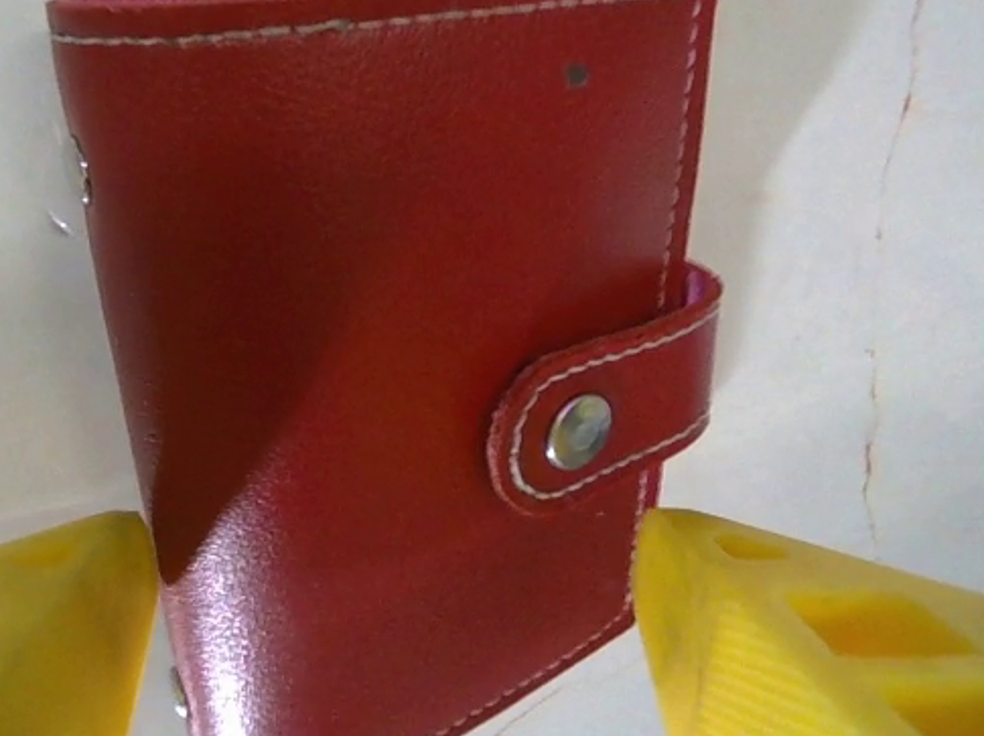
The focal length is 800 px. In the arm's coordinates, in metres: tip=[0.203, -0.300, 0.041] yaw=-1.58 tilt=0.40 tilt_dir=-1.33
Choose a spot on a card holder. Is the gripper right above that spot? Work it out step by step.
Card holder: at (412, 317)
Spot straight below the gripper: (392, 548)
Gap right in the image ≈ 0.003 m
Gap up in the image ≈ 0.030 m
Image right, in the arm's axes = (cos(yaw), sin(yaw)) = (cos(-1.58), sin(-1.58)) = (-0.009, -1.000)
Image up, in the arm's axes = (-sin(yaw), cos(yaw)) = (1.000, -0.009)
Move = gap right · image right + gap up · image up = 0.003 · (-0.009, -1.000) + 0.030 · (1.000, -0.009) = (0.030, -0.003) m
Goal = tip + move = (0.203, -0.300) + (0.030, -0.003) = (0.233, -0.303) m
Length of the move = √(0.030² + (-0.003)²) = 0.030 m
Lined up (within 0.02 m)? 0.030 ≥ 0.02, so no
